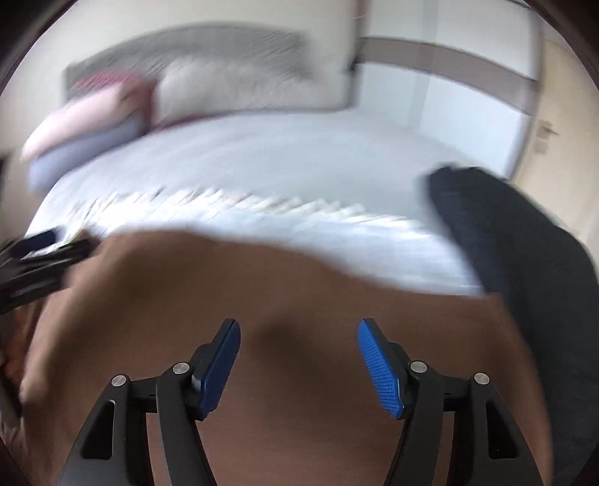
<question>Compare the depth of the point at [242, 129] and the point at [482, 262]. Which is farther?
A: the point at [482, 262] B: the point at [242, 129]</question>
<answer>B: the point at [242, 129]</answer>
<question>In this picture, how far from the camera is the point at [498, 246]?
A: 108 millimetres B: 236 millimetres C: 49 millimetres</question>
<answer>B: 236 millimetres</answer>
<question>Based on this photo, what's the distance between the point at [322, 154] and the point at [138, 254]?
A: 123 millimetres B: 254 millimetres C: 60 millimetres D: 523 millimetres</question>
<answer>D: 523 millimetres</answer>
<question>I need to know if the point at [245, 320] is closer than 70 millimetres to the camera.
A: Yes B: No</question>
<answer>B: No</answer>
